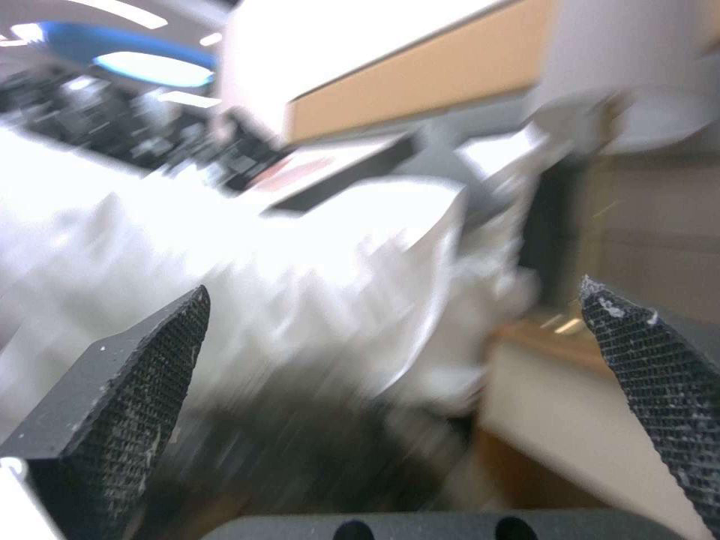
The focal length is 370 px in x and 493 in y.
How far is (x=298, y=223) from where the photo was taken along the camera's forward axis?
0.579 metres

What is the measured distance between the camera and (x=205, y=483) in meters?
0.476

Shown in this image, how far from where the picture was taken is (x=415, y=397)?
2.352 feet

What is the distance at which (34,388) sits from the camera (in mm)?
366

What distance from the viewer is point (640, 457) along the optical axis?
59.8 cm

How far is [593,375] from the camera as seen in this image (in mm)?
651

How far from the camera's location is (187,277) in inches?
17.53

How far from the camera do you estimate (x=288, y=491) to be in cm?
55.6
